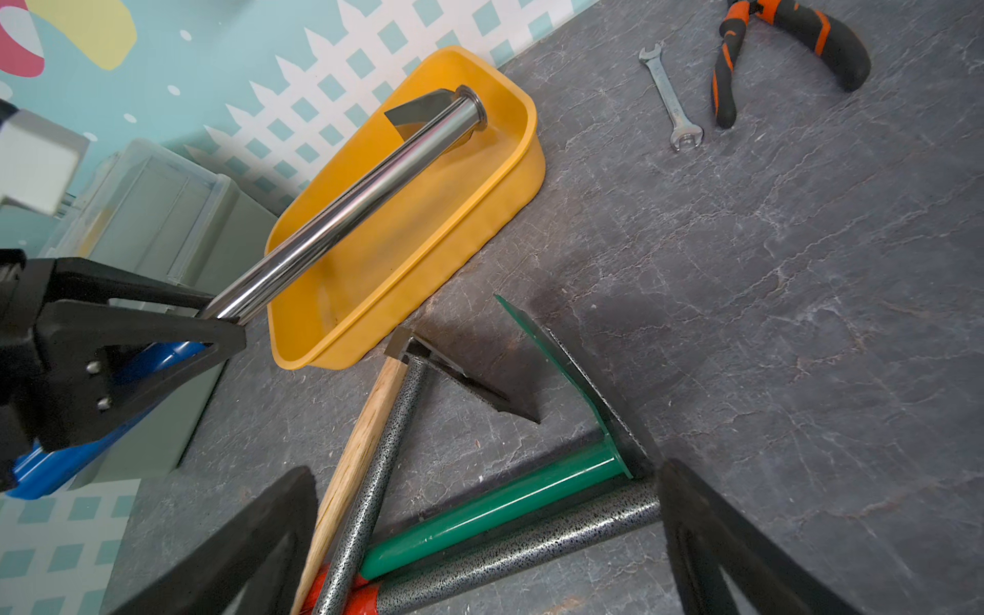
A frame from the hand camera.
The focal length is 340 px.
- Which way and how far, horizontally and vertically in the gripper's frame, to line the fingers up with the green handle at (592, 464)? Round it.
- It's 7 centimetres right and 10 centimetres down.
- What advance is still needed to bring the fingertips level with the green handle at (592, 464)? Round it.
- Roughly 9 centimetres ahead of the tips.
